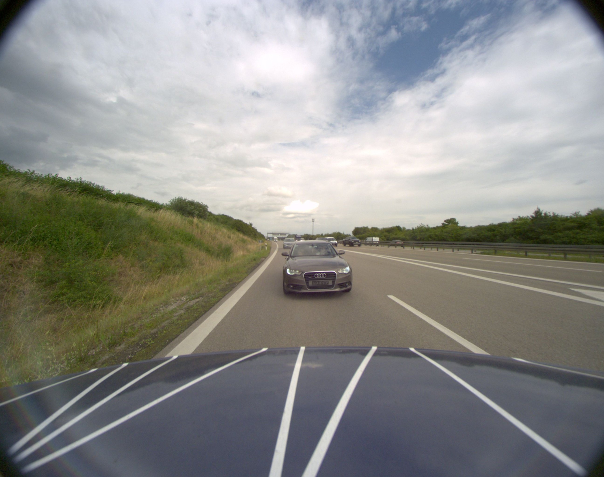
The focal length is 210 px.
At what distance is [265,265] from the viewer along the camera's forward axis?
520 inches

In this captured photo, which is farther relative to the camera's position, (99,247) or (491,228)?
(491,228)

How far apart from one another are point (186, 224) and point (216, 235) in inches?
212

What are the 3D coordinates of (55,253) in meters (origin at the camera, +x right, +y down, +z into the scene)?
(-7.38, 0.39, 6.32)

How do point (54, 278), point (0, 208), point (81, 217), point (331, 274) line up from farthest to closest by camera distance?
point (81, 217)
point (0, 208)
point (54, 278)
point (331, 274)

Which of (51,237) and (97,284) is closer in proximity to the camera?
(97,284)

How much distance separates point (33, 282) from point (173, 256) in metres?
6.47

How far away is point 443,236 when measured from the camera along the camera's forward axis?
151 ft

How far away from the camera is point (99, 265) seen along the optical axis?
7.55 metres

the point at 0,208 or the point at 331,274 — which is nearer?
the point at 331,274

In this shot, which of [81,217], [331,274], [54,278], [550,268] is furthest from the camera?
[550,268]

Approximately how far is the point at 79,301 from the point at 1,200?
6278 mm

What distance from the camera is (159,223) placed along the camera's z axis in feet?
55.3

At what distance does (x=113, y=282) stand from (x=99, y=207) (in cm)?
733

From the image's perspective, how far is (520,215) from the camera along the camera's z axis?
47.7 meters

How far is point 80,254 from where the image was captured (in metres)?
7.34

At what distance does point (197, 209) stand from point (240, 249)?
91.8 feet

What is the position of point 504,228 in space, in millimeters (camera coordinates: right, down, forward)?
(32908, -2032, 34740)

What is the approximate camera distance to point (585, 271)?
9.22 m

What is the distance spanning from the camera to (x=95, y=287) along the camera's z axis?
622 centimetres

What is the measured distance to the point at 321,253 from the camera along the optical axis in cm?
754

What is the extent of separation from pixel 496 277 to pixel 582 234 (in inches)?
1244

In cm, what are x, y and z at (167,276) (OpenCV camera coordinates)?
(-629, 165, 982)
